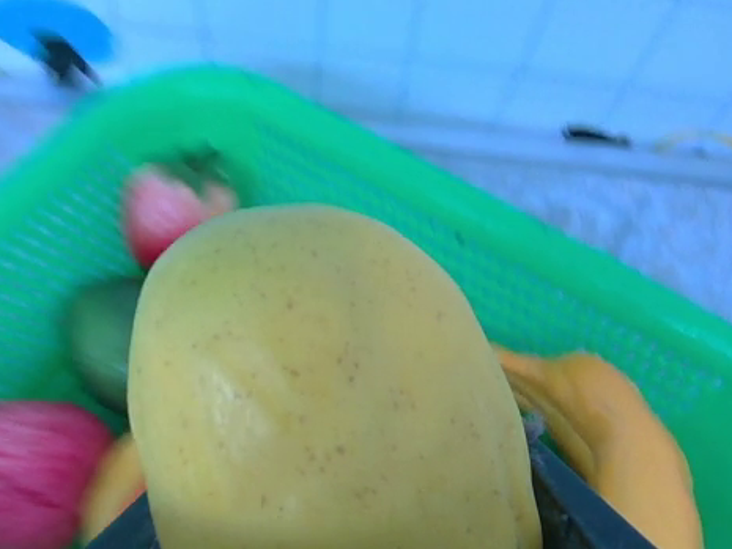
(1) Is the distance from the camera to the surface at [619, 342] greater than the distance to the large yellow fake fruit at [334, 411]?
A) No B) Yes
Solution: B)
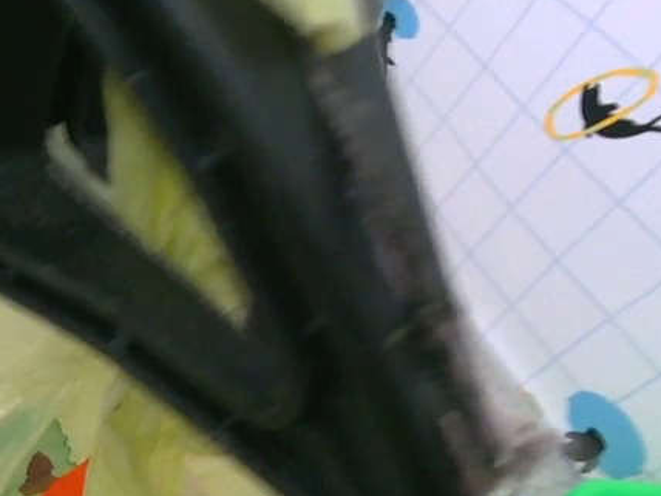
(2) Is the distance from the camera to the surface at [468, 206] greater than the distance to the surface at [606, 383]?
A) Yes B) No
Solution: A)
